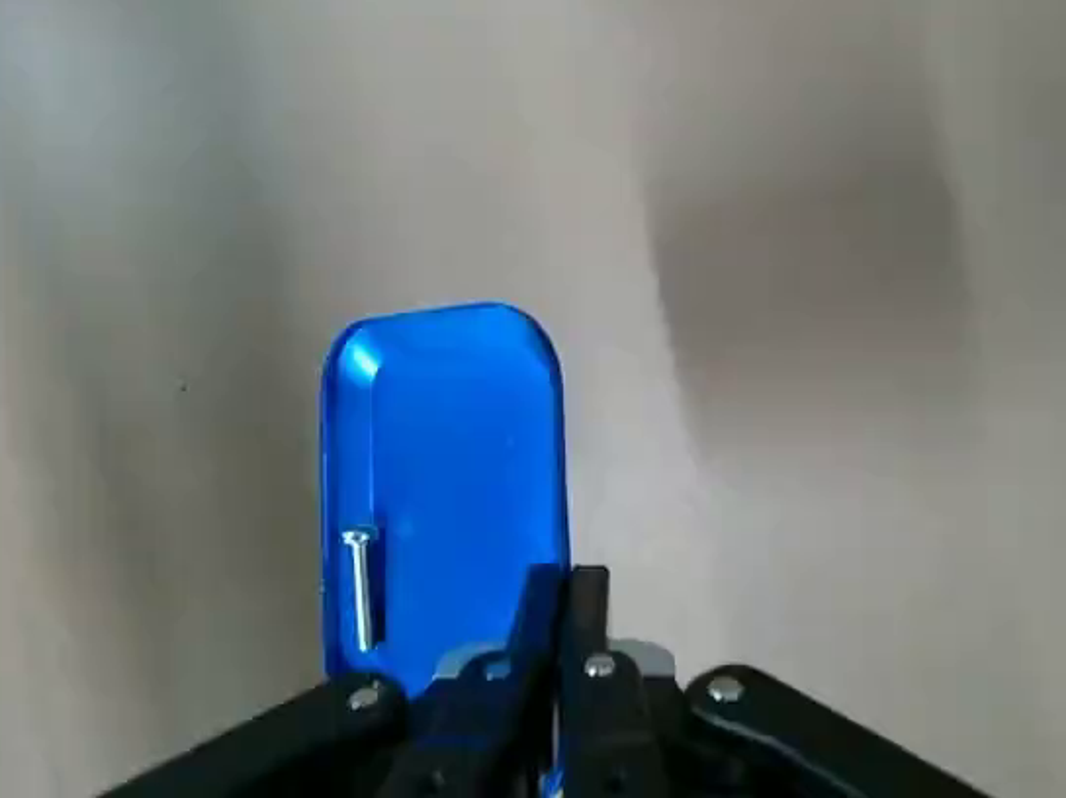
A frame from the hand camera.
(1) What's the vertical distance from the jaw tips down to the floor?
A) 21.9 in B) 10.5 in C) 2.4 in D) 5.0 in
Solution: D
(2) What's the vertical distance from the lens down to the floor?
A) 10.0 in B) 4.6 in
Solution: A
